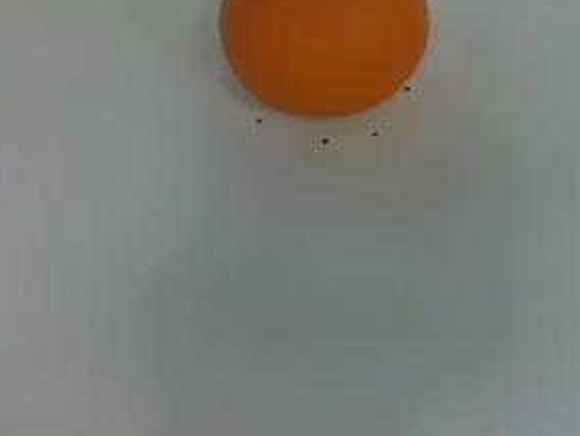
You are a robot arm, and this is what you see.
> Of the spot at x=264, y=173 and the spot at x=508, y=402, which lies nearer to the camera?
the spot at x=508, y=402
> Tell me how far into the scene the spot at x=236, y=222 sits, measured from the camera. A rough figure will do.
~472 millimetres
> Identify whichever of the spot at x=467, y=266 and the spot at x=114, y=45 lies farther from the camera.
the spot at x=114, y=45
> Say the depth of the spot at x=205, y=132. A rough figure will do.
~500 millimetres
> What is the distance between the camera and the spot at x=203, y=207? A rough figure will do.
~476 millimetres
